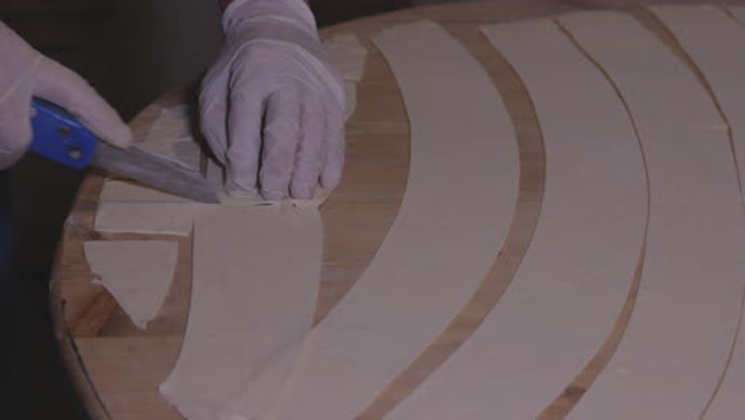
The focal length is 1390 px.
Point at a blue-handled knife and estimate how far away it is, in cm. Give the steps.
Location: (110, 158)
Edge pixels: (32, 123), (218, 199)
Apparent size = √((218 - 32)² + (199 - 123)²) = 201 px
Real size ≈ 14.6 cm
Distance = focal length × real size / apparent size = 1390 × 14.6 / 201 = 101.0 cm
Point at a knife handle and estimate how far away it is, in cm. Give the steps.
Location: (61, 136)
Edge pixels: (32, 108), (89, 163)
Apparent size = √((89 - 32)² + (163 - 108)²) = 79 px
Real size ≈ 5.6 cm
Distance = focal length × real size / apparent size = 1390 × 5.6 / 79 = 98.5 cm
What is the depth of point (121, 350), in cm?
92.0
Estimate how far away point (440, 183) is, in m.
1.064
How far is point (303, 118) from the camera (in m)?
1.066
